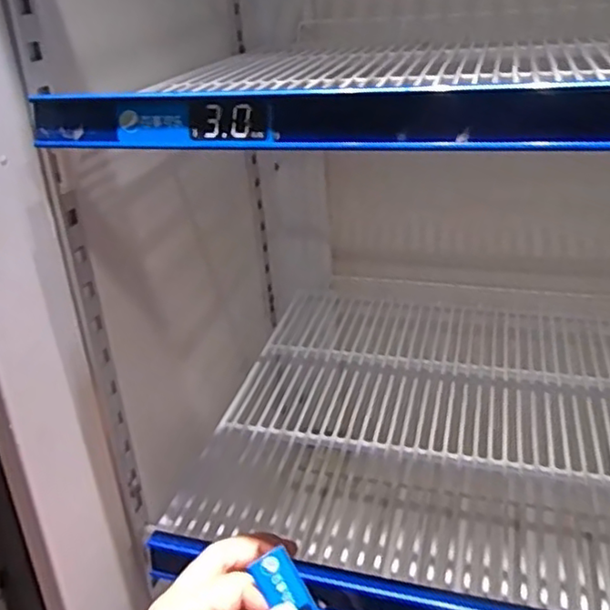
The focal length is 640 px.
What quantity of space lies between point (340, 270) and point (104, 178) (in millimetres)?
365

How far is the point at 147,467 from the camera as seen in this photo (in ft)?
1.57

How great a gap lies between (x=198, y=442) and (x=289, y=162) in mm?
306

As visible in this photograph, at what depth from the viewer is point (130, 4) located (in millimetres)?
412

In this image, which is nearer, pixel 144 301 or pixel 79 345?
pixel 79 345

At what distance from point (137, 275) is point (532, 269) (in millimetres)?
422

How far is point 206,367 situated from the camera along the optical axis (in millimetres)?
557

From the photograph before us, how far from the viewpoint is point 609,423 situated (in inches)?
20.45

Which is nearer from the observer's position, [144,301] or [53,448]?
[53,448]

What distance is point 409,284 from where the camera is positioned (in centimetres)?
71.2

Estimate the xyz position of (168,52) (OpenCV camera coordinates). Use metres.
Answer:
(-0.104, -0.195, 0.460)

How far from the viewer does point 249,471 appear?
0.52 metres

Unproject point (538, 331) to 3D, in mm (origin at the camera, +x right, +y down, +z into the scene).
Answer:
(229, 21, 636)

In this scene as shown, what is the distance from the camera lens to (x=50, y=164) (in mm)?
345

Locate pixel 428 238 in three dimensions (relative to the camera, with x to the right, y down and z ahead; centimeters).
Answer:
(13.5, -7.7, 69.1)

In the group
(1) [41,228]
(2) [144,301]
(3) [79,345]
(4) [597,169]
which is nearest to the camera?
(1) [41,228]

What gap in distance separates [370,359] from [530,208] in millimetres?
229

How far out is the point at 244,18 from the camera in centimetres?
56.0

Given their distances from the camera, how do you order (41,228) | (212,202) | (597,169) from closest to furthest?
(41,228) < (212,202) < (597,169)

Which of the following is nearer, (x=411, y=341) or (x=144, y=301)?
(x=144, y=301)

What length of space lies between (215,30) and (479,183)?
314 mm

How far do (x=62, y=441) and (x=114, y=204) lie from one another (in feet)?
0.49

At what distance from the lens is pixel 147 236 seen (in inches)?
17.96
